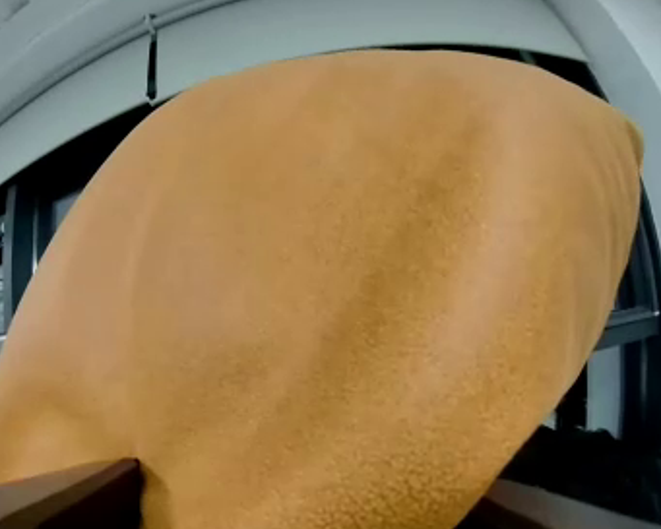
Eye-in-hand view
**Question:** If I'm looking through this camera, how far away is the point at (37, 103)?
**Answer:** 94.3 centimetres

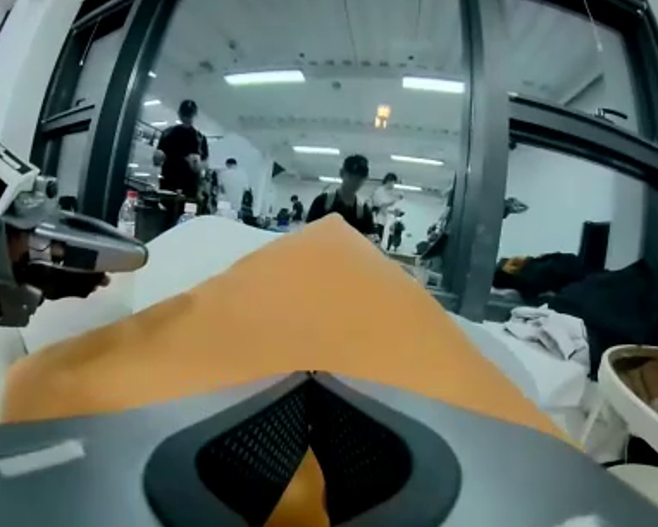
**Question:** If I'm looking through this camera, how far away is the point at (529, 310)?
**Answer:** 61.4 centimetres

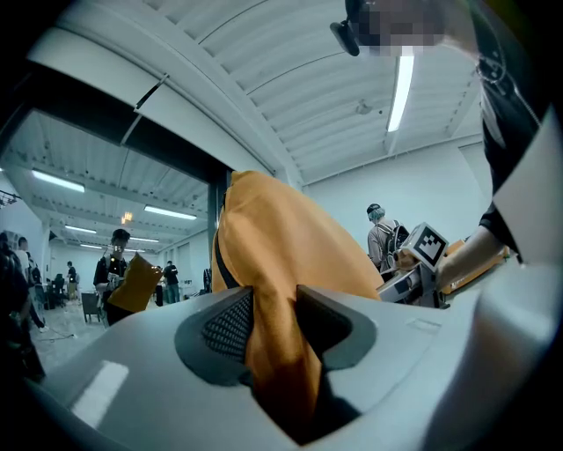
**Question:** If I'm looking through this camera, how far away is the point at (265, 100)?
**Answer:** 119.0 centimetres

